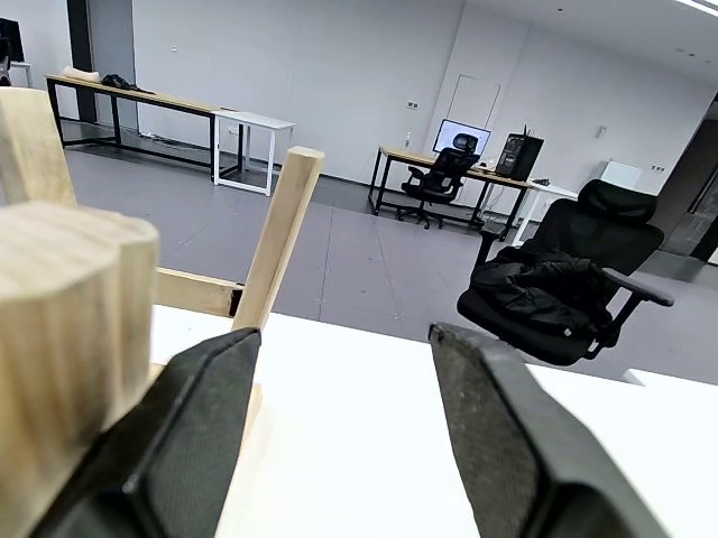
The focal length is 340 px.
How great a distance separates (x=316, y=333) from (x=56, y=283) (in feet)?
1.302

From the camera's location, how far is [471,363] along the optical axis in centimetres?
7.4

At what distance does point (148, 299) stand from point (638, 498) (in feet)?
0.312

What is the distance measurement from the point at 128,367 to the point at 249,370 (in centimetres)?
3.0

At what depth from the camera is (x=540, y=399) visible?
0.061 meters

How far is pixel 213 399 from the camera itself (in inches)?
2.82

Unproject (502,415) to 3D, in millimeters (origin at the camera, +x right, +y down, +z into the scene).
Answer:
(27, 21, 61)

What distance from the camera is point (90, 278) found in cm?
6.1

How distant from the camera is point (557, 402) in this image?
61mm

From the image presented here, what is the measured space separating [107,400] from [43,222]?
0.045m

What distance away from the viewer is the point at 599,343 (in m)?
1.078

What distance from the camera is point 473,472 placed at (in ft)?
0.240

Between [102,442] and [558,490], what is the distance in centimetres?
7.4

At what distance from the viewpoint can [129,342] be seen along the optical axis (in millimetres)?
69

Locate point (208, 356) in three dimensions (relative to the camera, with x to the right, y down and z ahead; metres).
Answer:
(-0.031, 0.013, 0.073)

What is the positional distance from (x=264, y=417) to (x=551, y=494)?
0.313 metres

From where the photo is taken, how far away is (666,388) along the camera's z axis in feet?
1.586

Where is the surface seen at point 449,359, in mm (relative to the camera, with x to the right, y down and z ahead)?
(24, 16, 88)
